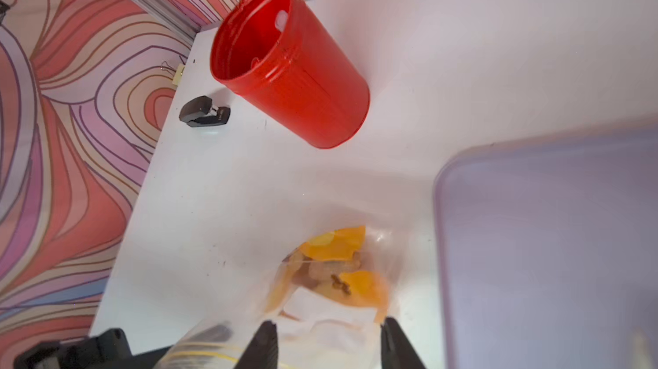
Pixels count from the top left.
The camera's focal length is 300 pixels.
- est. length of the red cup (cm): 17.5
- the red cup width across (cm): 9.4
